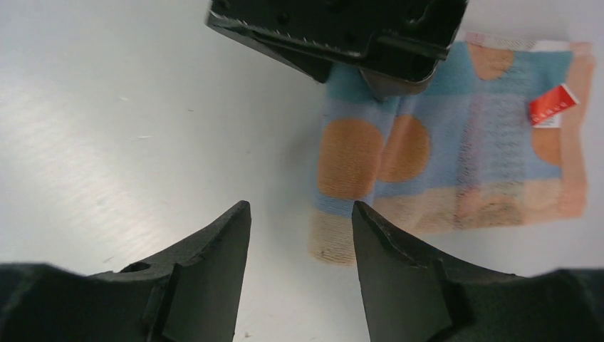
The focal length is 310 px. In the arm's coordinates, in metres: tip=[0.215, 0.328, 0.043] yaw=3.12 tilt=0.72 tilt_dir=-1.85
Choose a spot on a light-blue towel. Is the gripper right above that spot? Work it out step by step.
Light-blue towel: at (456, 149)
Going straight down, the gripper lands at: (288, 187)
Error right in the image ≈ 0.108 m
Error up in the image ≈ 0.021 m
Image right, in the arm's axes = (cos(yaw), sin(yaw)) = (cos(3.12), sin(3.12)) = (-1.000, 0.022)
Image up, in the arm's axes = (-sin(yaw), cos(yaw)) = (-0.022, -1.000)
Move = error right × image right + error up × image up = 0.108 × (-1.000, 0.022) + 0.021 × (-0.022, -1.000) = (-0.108, -0.019) m
Goal = tip + move = (0.215, 0.328) + (-0.108, -0.019) = (0.107, 0.309) m
Length of the move = √((-0.108)² + (-0.019)²) = 0.110 m
Lined up (within 0.02 m)? 0.110 ≥ 0.02, so no
